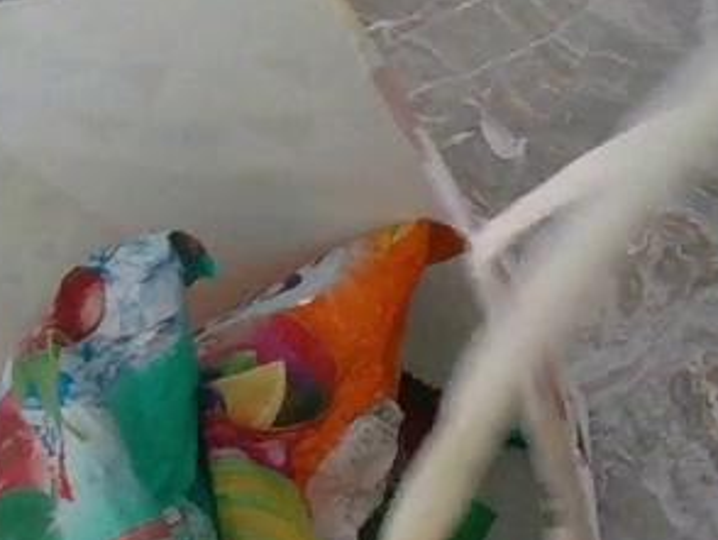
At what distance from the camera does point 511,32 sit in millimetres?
474

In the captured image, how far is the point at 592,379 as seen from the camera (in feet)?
1.27

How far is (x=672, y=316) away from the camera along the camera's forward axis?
1.272ft

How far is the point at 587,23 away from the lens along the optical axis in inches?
18.22

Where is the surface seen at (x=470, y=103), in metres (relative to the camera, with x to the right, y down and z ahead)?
(0.054, -0.079, 0.464)

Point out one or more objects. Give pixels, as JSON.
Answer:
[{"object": "white cord handle", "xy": [431, 514]}, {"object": "orange packet", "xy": [321, 343]}]

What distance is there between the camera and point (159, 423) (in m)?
0.21

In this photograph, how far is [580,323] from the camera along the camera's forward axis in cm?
39.9

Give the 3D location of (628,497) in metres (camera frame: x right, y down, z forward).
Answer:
(0.105, 0.088, 0.362)

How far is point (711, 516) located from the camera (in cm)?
34.9

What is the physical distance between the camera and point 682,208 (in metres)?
0.41
